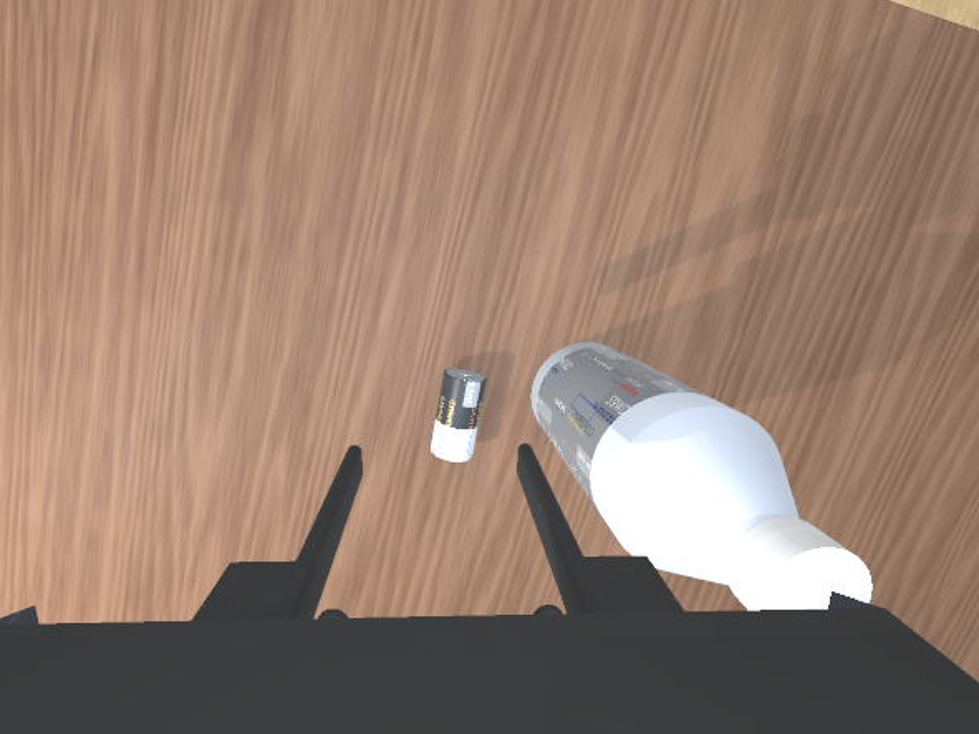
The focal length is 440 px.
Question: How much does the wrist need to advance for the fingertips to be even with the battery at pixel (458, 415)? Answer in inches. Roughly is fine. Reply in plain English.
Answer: The approach depth from the fingertips to the battery at pixel (458, 415) is about 4 inches.

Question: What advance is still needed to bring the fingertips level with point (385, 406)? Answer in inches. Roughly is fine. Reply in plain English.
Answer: The remaining forward travel before the fingers are even with point (385, 406) is 4 inches.

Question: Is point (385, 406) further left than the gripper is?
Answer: yes

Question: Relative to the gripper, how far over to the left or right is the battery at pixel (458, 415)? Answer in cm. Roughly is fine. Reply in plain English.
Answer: Measured sideways from the fingers, the position of the battery at pixel (458, 415) is 1 centimeter right.

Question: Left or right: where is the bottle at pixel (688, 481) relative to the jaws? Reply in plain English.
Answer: In the photo, the bottle at pixel (688, 481) is found to the right of the gripper.

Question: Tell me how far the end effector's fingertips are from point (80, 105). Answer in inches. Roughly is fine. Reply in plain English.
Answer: From the end effector fingertips to point (80, 105) it is 11 inches.

